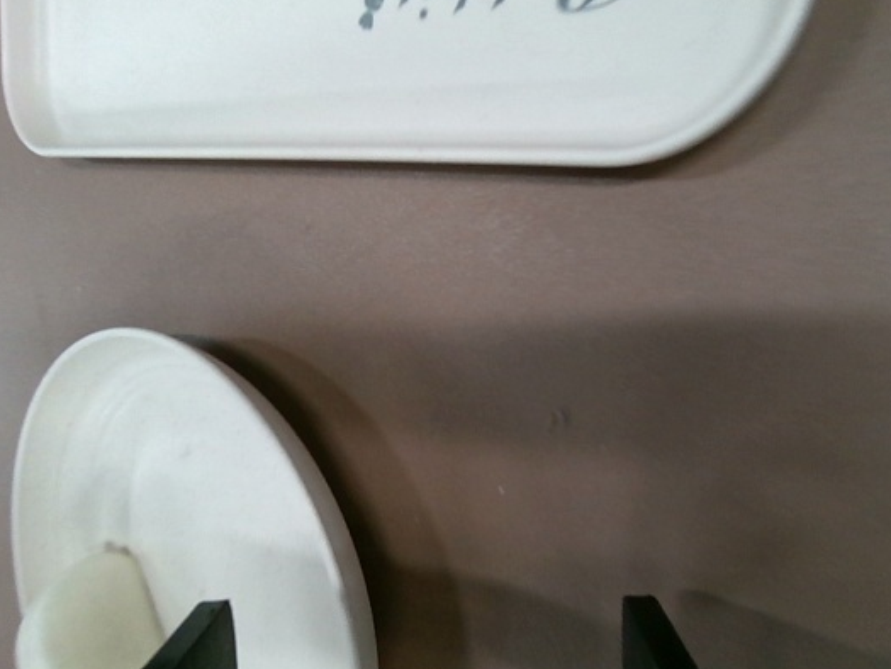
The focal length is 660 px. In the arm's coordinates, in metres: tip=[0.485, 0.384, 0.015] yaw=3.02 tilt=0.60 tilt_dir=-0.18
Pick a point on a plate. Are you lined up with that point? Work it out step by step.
Plate: at (403, 61)
Going straight down, the gripper lands at: (474, 582)
Offset right in the image ≈ -0.016 m
Offset up in the image ≈ 0.140 m
Image right, in the arm's axes = (cos(yaw), sin(yaw)) = (cos(3.02), sin(3.02)) = (-0.993, 0.121)
Image up, in the arm's axes = (-sin(yaw), cos(yaw)) = (-0.121, -0.993)
Move = offset right × image right + offset up × image up = -0.016 × (-0.993, 0.121) + 0.140 × (-0.121, -0.993) = (-0.001, -0.141) m
New position = tip + move = (0.485, 0.384) + (-0.001, -0.141) = (0.484, 0.243) m
Length of the move = √((-0.001)² + (-0.141)²) = 0.141 m
Lined up (within 0.02 m)? 0.141 ≥ 0.02, so no
